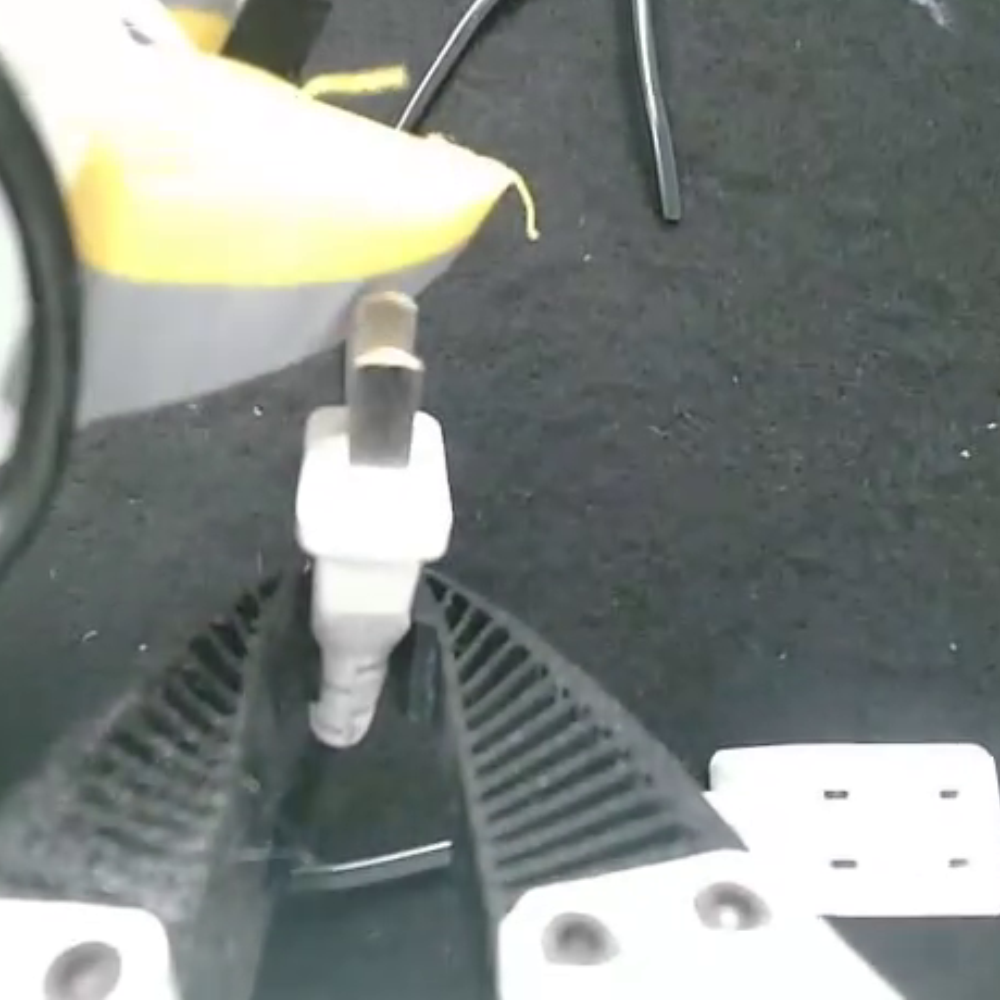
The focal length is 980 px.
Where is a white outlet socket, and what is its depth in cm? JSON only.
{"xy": [879, 827], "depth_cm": 18.2}
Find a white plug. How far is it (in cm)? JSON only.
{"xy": [372, 522], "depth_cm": 10.8}
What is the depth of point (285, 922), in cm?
18.5
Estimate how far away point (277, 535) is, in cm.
20.7
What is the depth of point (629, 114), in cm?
24.5
